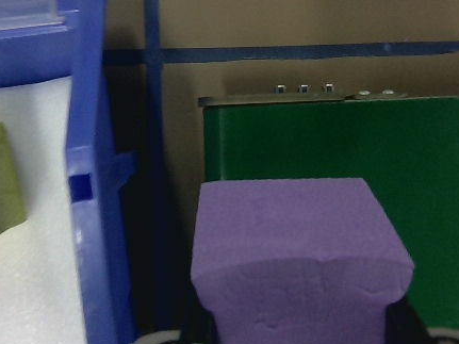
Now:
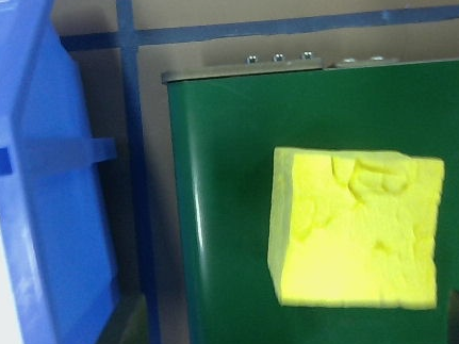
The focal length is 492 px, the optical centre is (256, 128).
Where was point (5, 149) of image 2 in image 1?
[88, 175]
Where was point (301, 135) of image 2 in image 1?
[321, 158]
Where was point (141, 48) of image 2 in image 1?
[165, 66]
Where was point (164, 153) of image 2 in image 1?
[183, 163]
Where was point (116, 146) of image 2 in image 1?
[139, 155]
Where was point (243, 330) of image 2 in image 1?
hidden
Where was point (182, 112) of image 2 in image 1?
[218, 133]
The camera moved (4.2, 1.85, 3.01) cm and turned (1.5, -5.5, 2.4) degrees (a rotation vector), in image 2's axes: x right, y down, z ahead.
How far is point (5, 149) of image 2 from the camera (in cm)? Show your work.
Match in image 1: (88, 175)
Lens distortion: small
With the camera's turn undone = (88, 175) rotated by (-1.5, 5.5, -2.4) degrees = (141, 192)
Parallax in x = 141 − 5 = 136 px
Pixels from centre = 141 − 256 = -115 px
Depth = (focal length × move right − pixels from centre × move ahead) / parallax = (492 × 4.2 − (-115) × 3.01) / 136 = (2066.4 − (-346.15)) / 136 = 2412.55 / 136 = 17.7 cm
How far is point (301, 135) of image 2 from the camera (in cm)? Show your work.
Match in image 1: (321, 158)
Lens distortion: small
With the camera's turn undone = (321, 158) rotated by (-1.5, 5.5, -2.4) degrees = (371, 168)
Parallax in x = 371 − 301 = 70 px
Pixels from centre = 371 − 256 = 115 px
Depth = (focal length × move right − pixels from centre × move ahead) / parallax = (492 × 4.2 − 115 × 3.01) / 70 = (2066.4 − 346.15) / 70 = 1720.25 / 70 = 24.6 cm
